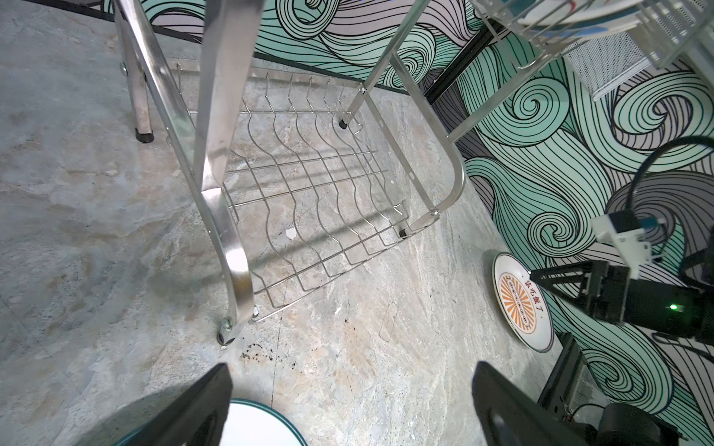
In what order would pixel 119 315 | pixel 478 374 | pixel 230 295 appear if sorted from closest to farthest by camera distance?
pixel 478 374, pixel 230 295, pixel 119 315

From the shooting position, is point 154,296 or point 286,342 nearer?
point 154,296

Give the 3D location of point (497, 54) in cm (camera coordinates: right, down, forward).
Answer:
(38.3, -43.2, 66.1)

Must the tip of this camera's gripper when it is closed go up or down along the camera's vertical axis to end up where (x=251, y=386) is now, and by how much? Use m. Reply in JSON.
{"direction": "down", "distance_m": 0.091}

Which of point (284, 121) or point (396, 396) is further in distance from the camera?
point (284, 121)

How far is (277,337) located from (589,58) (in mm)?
701

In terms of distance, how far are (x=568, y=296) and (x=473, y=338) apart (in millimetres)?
158

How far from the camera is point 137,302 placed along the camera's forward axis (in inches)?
8.75

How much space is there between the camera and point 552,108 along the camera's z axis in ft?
1.958

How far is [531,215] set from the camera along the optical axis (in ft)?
2.177

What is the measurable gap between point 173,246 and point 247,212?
83 millimetres

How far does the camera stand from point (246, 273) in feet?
0.477

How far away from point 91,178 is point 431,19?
68.6 cm

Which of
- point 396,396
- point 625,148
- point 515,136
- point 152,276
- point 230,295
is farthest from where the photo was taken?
point 515,136

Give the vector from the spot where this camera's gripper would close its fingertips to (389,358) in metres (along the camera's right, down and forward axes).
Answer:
(0.051, 0.110, 0.239)

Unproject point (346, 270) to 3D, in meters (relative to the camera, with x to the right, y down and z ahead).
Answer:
(-0.008, 0.055, 0.353)

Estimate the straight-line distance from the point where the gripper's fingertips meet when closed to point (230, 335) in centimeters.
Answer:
17.0

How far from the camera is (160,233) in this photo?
0.253 meters

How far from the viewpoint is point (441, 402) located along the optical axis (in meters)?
0.348

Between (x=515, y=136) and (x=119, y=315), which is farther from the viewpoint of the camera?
(x=515, y=136)

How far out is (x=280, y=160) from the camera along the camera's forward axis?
0.368 meters

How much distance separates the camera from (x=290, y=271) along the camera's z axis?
309 millimetres

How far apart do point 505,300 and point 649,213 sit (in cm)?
33.2

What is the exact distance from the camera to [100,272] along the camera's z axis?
217 mm

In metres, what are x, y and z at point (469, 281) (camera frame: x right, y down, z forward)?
(0.231, 0.097, 0.497)

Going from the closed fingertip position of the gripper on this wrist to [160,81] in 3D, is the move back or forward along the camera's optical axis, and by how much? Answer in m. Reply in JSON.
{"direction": "forward", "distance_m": 0.060}

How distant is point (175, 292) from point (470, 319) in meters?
0.449
